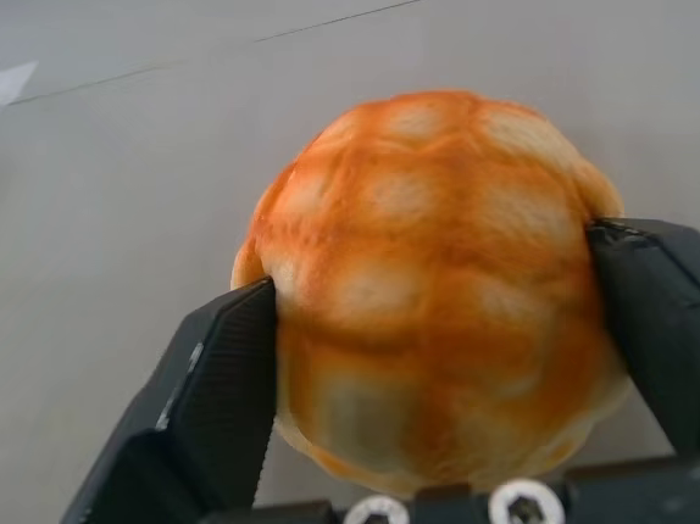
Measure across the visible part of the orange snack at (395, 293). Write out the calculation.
Physical span ≈ 5.8 cm
Opposite edges: (277, 298), (598, 287)
Span in pixels = √((598 − 277)² + (298 − 287)²) = 321 px
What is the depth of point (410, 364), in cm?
7.4
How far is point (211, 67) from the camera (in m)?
0.208
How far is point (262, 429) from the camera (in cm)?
8.4
